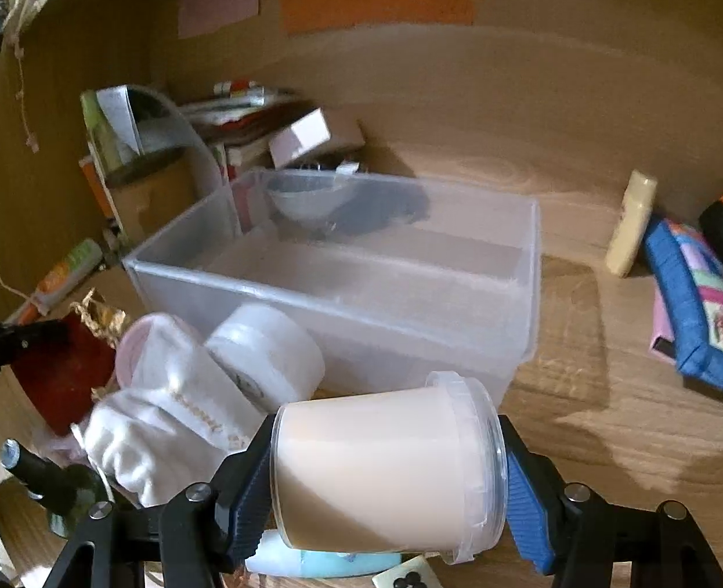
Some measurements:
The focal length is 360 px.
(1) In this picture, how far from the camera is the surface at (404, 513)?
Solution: 82mm
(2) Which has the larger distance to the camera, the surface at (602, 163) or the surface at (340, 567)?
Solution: The surface at (602, 163)
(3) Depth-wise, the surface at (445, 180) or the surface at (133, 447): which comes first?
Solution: The surface at (133, 447)
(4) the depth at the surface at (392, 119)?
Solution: 349mm
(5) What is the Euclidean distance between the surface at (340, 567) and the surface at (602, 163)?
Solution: 380mm
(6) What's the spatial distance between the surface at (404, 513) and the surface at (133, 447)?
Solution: 116mm
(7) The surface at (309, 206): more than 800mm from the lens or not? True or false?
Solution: False
